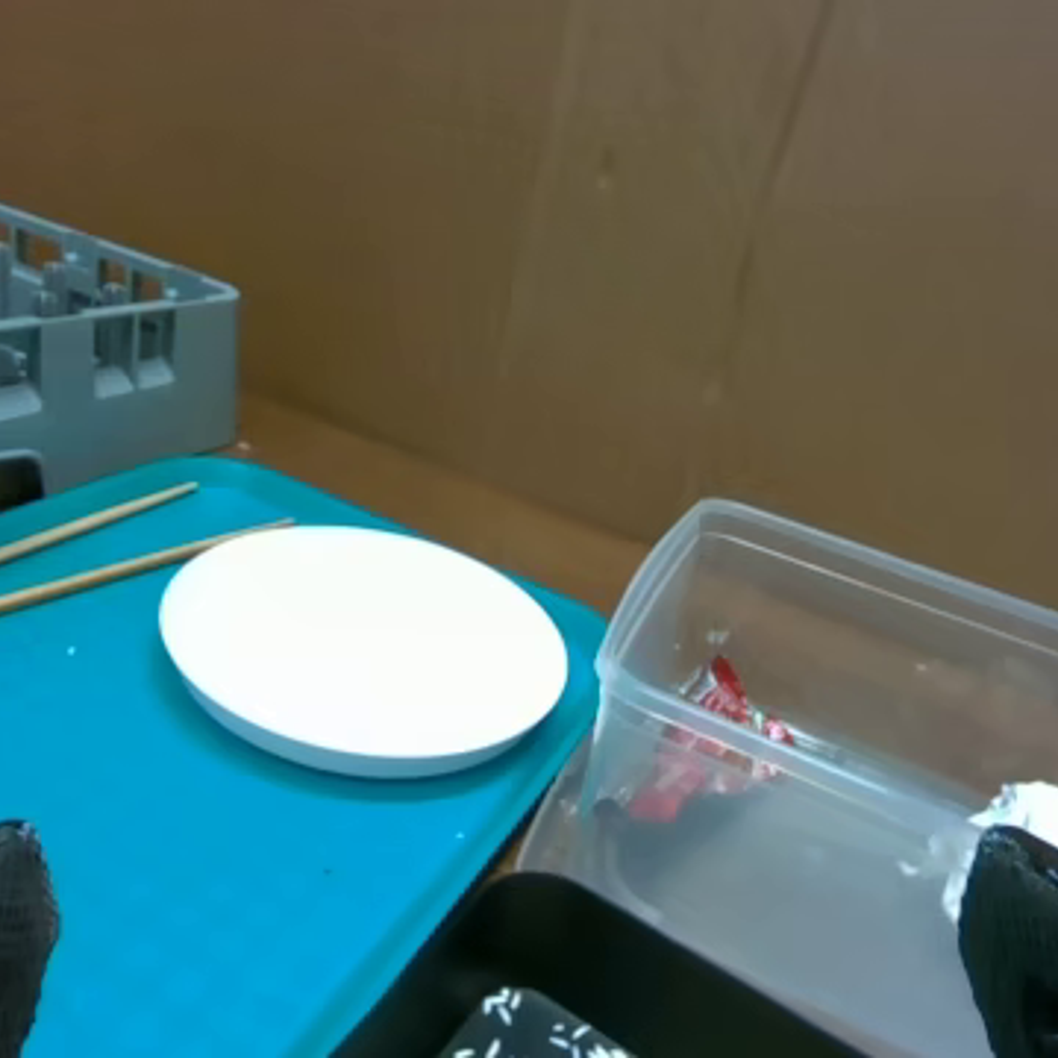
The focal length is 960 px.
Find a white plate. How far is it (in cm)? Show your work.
Position in the image: (365, 648)
Edge pixels: (162, 623), (566, 681)
Apparent size = √((566 − 162)² + (681 − 623)²) = 408 px
True size ≈ 18.1 cm
Distance from the camera = focal length × true size / apparent size = 960 × 18.1 / 408 = 42.6 cm
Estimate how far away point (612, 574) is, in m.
0.601
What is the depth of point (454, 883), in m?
0.339
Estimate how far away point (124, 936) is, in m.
0.291
